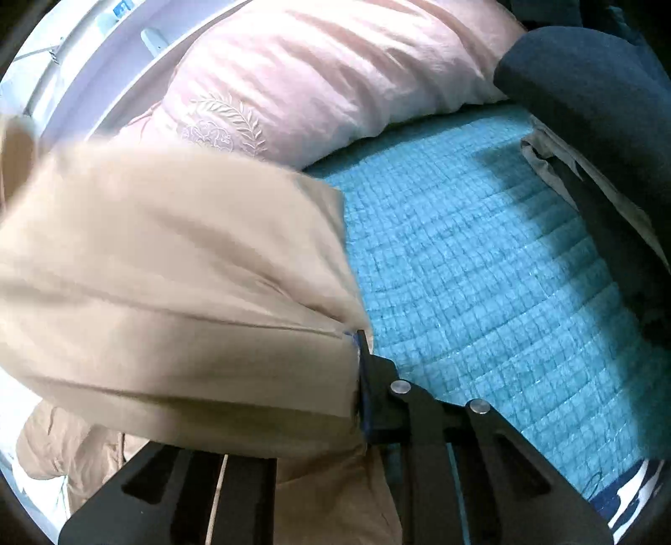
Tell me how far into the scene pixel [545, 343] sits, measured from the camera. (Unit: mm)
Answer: 102
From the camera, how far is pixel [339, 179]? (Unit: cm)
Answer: 27.6
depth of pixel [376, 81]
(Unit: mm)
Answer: 196
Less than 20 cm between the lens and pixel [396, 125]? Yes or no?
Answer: No
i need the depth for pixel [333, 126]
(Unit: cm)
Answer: 23.4
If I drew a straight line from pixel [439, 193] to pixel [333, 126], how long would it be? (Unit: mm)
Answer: 126
